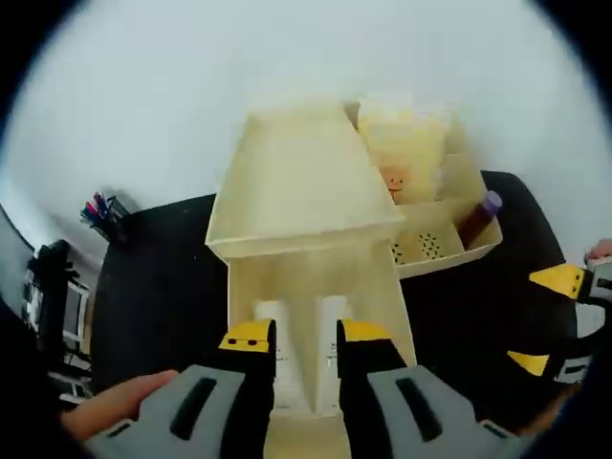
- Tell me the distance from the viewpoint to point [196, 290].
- 25.8 centimetres
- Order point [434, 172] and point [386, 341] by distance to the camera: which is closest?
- point [386, 341]
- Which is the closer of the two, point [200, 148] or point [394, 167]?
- point [394, 167]
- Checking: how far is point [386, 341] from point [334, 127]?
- 20.4 centimetres
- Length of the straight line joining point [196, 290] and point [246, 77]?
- 30.6 centimetres
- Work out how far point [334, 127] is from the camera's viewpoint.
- 20.0 centimetres
